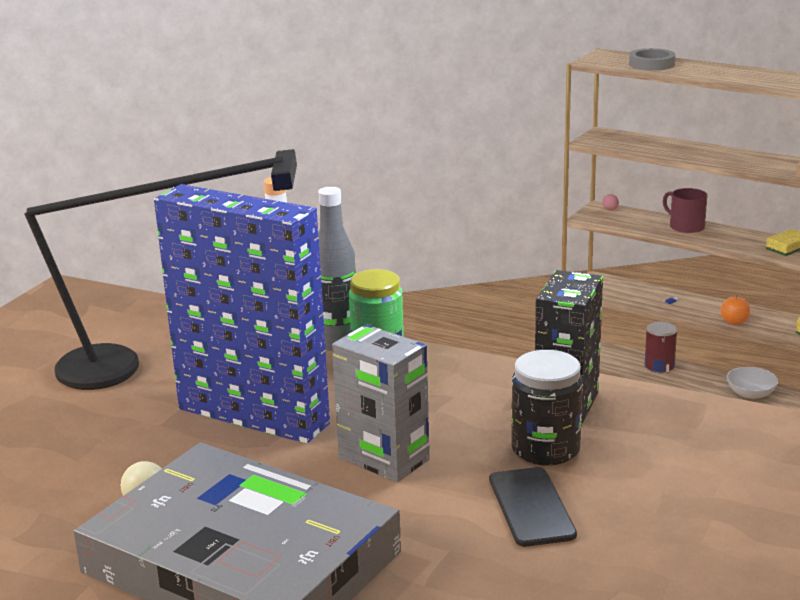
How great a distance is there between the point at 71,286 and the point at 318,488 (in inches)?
31.94

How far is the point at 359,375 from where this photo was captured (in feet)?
4.926

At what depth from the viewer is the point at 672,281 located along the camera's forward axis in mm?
4177

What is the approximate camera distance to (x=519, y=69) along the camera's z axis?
3.938m

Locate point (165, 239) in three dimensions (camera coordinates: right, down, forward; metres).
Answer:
(-0.288, -0.074, 1.591)

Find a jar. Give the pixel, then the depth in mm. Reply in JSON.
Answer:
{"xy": [546, 407], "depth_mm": 1510}

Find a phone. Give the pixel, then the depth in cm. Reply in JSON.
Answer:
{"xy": [532, 507], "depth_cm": 145.9}

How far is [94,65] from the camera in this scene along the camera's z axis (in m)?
3.657

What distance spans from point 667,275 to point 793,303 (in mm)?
417

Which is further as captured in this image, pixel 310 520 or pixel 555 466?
pixel 555 466

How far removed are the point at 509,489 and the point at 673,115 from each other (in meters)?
2.841

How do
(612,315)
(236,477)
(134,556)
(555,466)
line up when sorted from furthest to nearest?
(612,315) > (555,466) > (236,477) > (134,556)

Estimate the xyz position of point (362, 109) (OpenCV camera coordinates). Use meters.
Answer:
(-0.112, -0.571, 3.882)

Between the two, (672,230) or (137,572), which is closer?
(137,572)

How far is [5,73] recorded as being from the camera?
11.855ft

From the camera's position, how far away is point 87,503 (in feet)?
4.948

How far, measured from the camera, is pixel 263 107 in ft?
12.512

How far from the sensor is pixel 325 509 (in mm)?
1385

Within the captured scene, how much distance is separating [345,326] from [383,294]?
121mm
